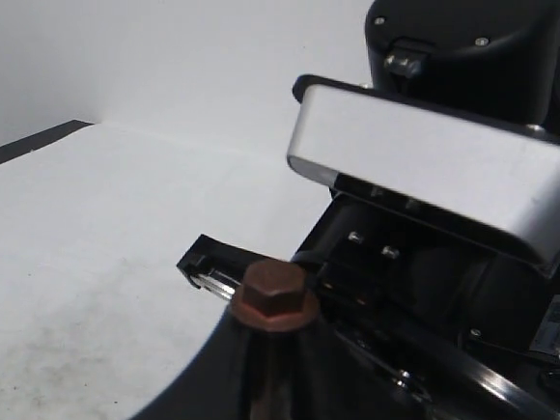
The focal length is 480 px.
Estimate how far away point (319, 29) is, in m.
0.683
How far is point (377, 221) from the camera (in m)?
0.173
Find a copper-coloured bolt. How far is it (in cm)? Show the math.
Position in the image: (268, 319)
Edge pixels: (237, 286), (319, 307)
Size in the image = sqrt((319 - 237)**2 + (307 - 286)**2) = 85 px
Real size ~ 2.0 cm
Depth = focal length * real size / size in the image = 480 * 2.0 / 85 = 11.3 cm
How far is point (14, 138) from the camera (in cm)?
95.1
